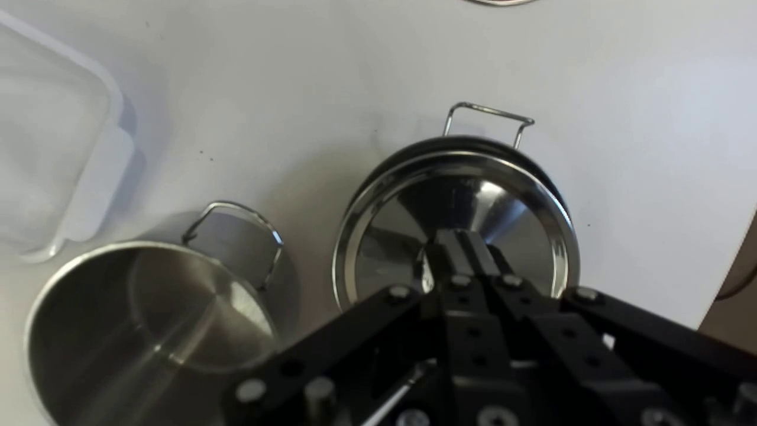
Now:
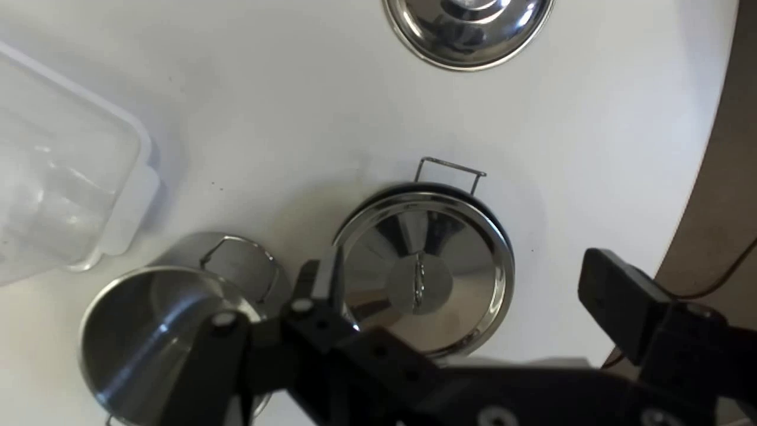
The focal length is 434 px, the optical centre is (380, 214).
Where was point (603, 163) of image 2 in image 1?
[671, 115]
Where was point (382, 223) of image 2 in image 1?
[405, 192]
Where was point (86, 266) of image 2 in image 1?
[46, 256]
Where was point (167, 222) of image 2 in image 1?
[146, 200]
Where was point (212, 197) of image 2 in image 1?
[199, 169]
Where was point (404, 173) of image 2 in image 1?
[431, 132]
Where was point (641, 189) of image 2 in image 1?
[718, 146]
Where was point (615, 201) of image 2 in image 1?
[686, 162]
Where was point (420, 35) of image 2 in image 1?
out of view
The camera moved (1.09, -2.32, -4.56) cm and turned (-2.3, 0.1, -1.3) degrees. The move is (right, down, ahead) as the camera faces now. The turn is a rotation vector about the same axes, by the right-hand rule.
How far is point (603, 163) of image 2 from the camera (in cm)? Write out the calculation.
In image 1: (671, 115)
Lens distortion: small
Corrected for the turn = (671, 115) rotated by (2.3, -0.1, 1.3) degrees = (675, 103)
Disparity in x = 675 - 603 = 72 px
Pixels from centre = 675 - 380 = 295 px
Depth = (focal length * move right - pixels from centre * move ahead) / disparity = (434 * 1.09 - 295 * (-4.56)) / 72 = (473.06 - (-1345.2)) / 72 = 1818.26 / 72 = 25.3 cm
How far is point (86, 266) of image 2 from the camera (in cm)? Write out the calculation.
In image 1: (46, 256)
Lens distortion: small
Corrected for the turn = (46, 256) rotated by (2.3, -0.1, 1.3) degrees = (45, 231)
Disparity in x = 45 - 86 = -41 px
Pixels from centre = 45 - 380 = -335 px
Depth = (focal length * move right - pixels from centre * move ahead) / disparity = (434 * 1.09 - (-335) * (-4.56)) / (-41) = (473.06 - 1527.6) / (-41) = -1054.54 / (-41) = 25.7 cm
